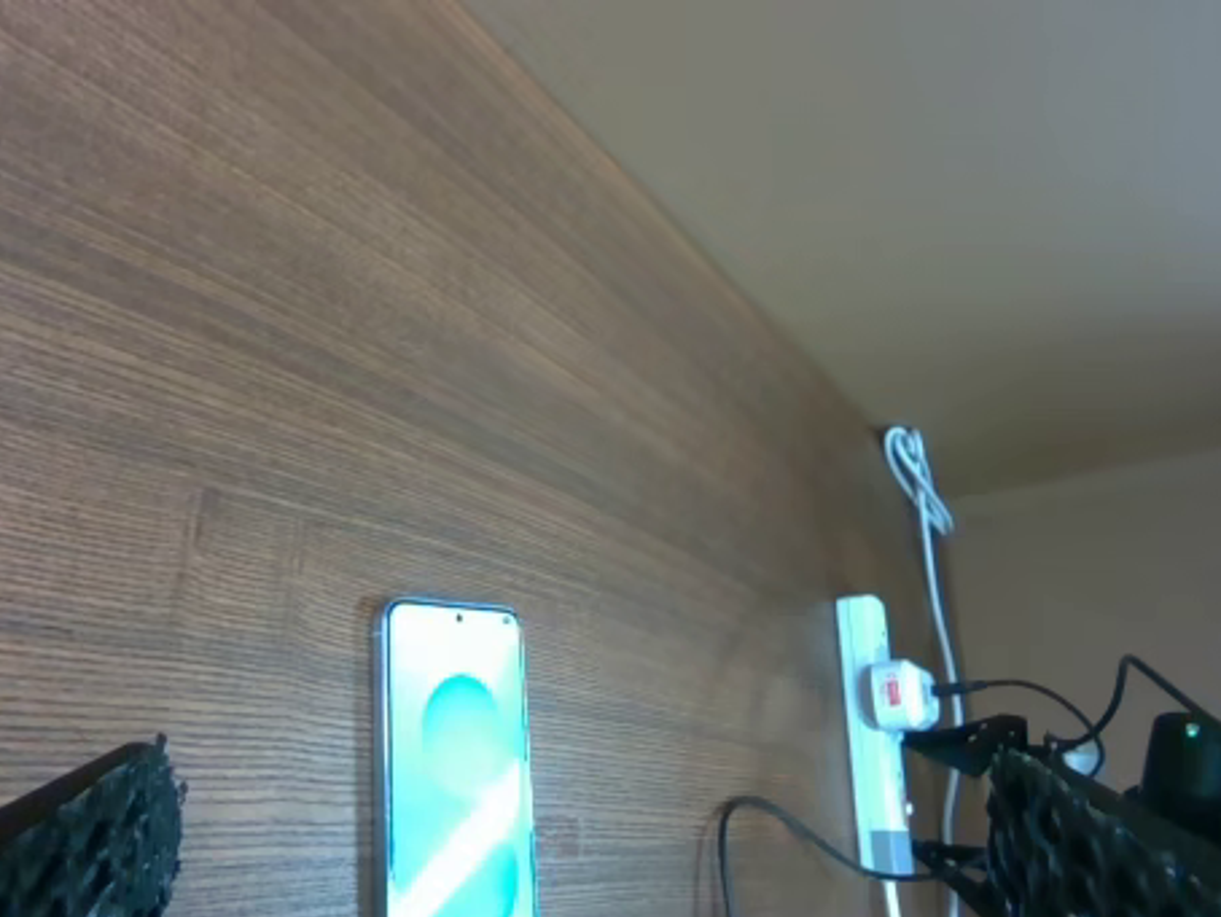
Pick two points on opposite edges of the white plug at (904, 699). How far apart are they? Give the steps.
Actual size ≈ 4.9 cm
Edges: (900, 659), (907, 729)
Size in pixels = sqrt((907 - 900)^2 + (729 - 659)^2) = 70 px
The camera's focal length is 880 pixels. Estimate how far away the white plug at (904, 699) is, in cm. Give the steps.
Depth = focal length * actual size / size in pixels = 880 * 4.9 / 70 = 61.6 cm
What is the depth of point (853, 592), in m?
0.729
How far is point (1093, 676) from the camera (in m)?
0.936
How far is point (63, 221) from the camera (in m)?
0.237
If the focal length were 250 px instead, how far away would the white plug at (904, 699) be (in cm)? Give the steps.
Depth = focal length * actual size / size in pixels = 250 * 4.9 / 70 = 17.5 cm
